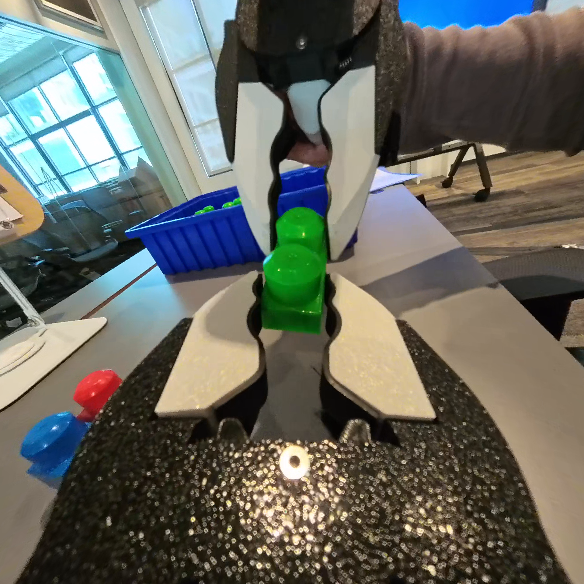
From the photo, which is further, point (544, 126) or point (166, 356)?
point (544, 126)

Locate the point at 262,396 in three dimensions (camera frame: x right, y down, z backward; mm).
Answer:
(-9, 33, -77)

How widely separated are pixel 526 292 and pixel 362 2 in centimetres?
33.8

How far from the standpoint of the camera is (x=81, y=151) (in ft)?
13.94

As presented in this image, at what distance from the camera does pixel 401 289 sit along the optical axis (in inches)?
10.46

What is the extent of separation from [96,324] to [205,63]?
177.03 inches

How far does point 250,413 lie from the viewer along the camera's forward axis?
0.246ft

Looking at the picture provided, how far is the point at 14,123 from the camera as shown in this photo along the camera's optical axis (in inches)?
163.03

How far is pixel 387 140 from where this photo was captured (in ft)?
0.43

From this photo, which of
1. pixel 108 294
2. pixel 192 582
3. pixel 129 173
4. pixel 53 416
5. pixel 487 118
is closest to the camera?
pixel 192 582

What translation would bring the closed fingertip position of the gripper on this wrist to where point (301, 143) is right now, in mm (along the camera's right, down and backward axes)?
(7, -96, -30)

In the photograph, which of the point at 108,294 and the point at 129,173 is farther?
the point at 129,173

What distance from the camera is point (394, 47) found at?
11.5 cm

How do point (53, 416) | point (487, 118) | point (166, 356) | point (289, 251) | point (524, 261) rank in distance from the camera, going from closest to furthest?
point (166, 356) < point (289, 251) < point (53, 416) < point (487, 118) < point (524, 261)

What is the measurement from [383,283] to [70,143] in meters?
6.10

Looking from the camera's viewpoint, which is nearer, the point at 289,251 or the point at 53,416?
the point at 289,251

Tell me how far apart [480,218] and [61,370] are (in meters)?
2.60

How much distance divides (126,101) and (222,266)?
4.49m

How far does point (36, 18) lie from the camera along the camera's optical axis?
2315 mm

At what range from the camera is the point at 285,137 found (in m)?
0.14

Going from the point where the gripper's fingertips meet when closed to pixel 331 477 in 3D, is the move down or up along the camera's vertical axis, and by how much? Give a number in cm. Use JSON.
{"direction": "down", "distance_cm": 4.5}

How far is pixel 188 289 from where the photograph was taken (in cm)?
41.4

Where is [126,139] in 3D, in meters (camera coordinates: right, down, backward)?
(-2.737, -2.521, -4.042)

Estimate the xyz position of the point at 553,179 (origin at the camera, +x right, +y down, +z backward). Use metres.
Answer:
(2.422, -1.037, -2.268)

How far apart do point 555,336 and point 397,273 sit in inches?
10.70

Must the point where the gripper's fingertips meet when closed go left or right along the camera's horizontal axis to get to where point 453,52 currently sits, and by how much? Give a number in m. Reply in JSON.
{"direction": "right", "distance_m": 0.126}

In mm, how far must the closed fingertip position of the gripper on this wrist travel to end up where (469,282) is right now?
207
